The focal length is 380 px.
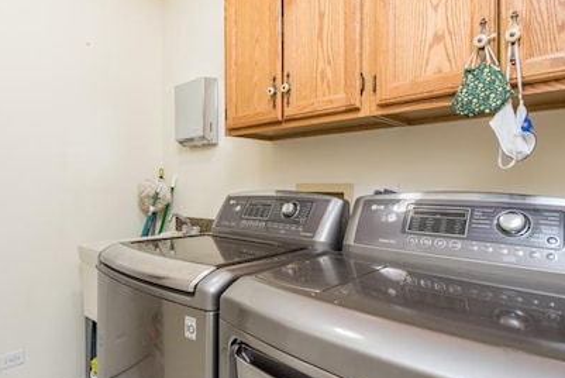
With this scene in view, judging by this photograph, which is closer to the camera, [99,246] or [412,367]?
[412,367]

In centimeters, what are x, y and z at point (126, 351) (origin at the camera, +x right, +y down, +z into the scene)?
(-47, 49, 110)

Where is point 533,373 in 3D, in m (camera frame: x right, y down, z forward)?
(0.31, 0.23, 0.50)

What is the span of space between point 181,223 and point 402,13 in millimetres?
1722

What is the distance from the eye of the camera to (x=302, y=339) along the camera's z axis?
26.5 inches

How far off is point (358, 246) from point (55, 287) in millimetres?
1852

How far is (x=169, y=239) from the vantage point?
1.45 metres

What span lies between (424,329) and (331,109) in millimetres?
869

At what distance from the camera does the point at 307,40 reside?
4.49ft

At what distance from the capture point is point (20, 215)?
1958mm

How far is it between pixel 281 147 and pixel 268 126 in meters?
0.36

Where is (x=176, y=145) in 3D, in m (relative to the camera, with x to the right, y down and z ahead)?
(-0.73, -0.29, 2.50)

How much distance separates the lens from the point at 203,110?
2.18 metres

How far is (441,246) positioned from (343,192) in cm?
68

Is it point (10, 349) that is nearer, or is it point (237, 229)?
point (237, 229)

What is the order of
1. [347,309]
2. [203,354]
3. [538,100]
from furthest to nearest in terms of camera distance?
[538,100] → [203,354] → [347,309]

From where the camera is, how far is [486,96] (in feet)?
3.18

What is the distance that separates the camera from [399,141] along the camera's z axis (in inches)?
59.8

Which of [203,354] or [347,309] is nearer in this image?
[347,309]

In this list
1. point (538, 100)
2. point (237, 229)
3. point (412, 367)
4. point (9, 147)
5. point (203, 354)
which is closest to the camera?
point (412, 367)

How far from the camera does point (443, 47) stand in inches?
42.1

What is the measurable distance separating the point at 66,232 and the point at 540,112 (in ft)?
7.63

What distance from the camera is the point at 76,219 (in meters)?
2.19
